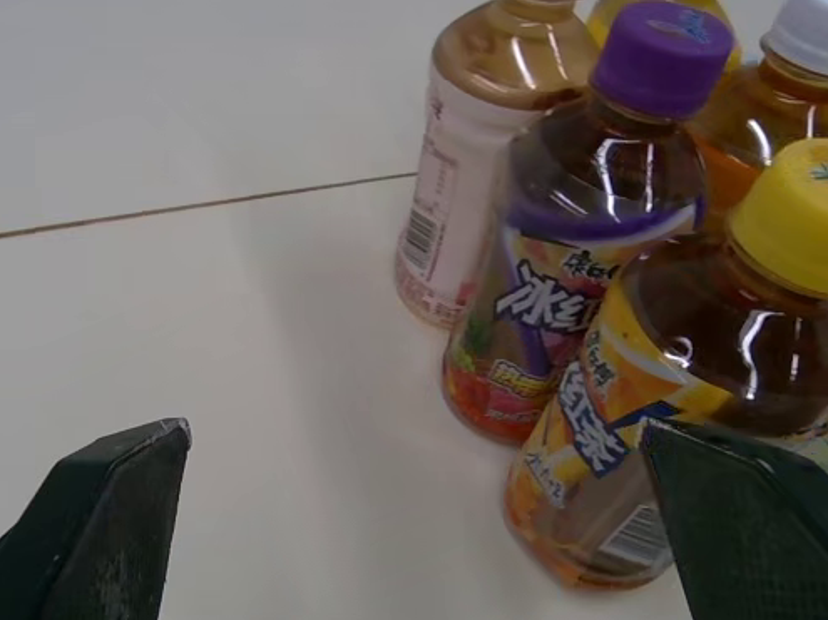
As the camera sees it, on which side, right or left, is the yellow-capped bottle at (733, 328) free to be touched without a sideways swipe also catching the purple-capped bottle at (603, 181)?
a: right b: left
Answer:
a
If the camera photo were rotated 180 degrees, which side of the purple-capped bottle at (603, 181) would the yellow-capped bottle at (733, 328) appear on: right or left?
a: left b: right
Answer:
a
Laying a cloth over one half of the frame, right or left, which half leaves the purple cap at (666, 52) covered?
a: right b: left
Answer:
a
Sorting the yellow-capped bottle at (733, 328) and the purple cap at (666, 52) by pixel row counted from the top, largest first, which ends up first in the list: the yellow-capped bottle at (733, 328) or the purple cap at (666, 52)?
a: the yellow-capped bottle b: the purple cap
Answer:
a
